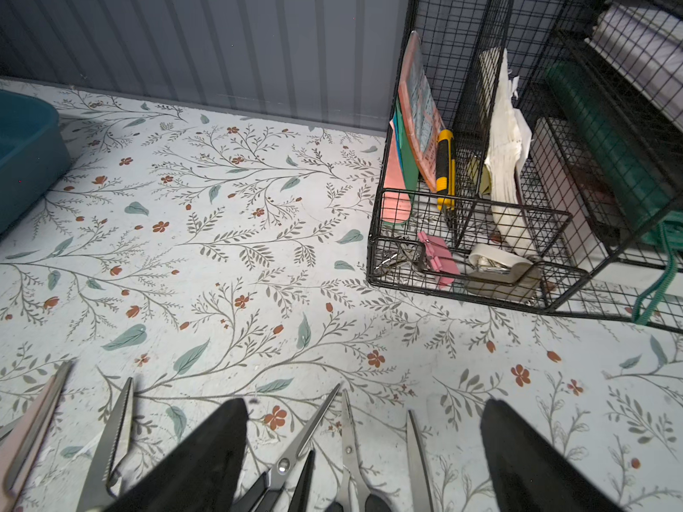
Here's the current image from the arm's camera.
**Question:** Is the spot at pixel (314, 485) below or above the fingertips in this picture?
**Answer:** below

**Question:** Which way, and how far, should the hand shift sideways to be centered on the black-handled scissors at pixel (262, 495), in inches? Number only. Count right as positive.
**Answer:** -3

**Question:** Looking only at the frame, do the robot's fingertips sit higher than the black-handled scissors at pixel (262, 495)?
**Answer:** yes

